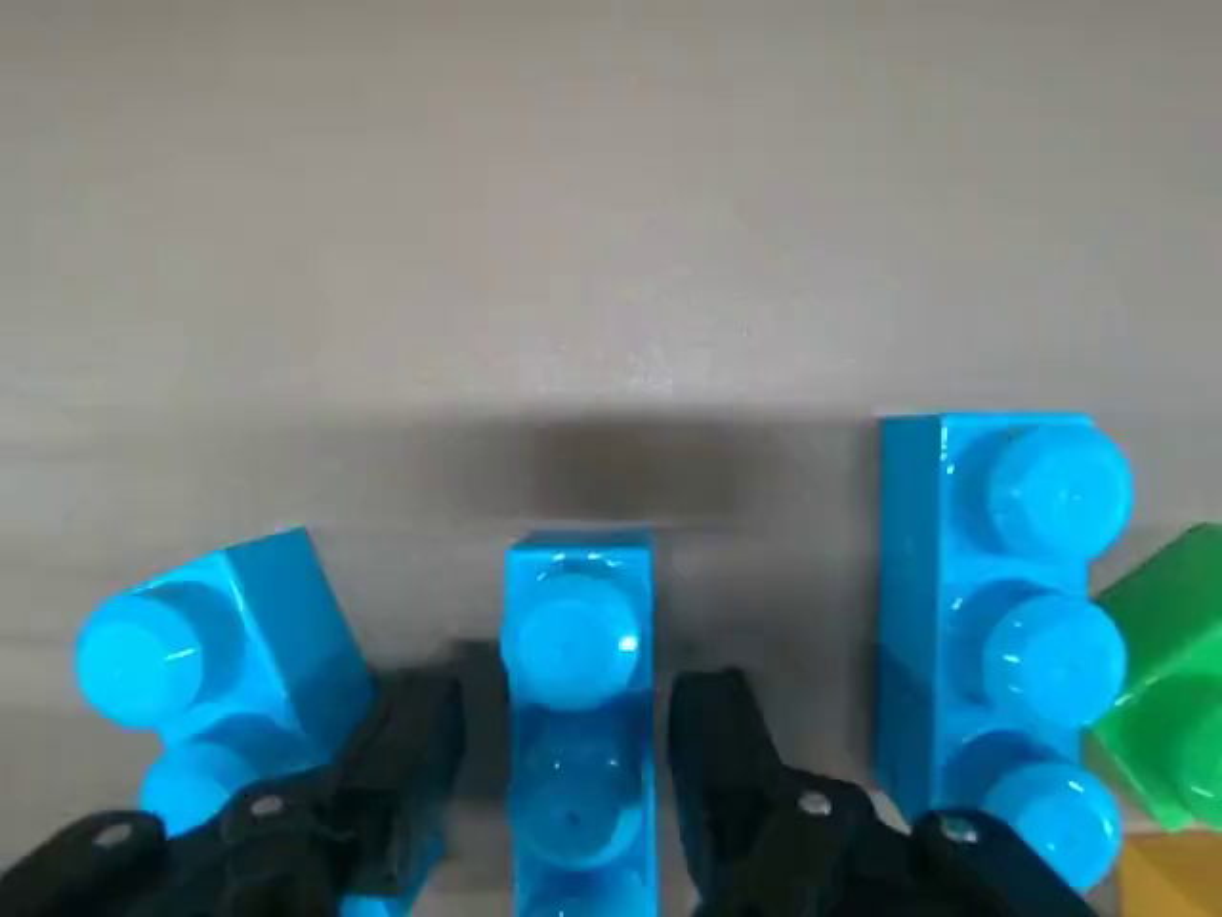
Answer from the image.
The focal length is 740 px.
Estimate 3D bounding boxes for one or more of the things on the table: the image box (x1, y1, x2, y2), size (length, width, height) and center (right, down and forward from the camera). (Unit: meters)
1. blue toy building block: [76, 529, 374, 835], [0.050, 0.029, 0.056], [-0.084, 0.047, 0.170] m

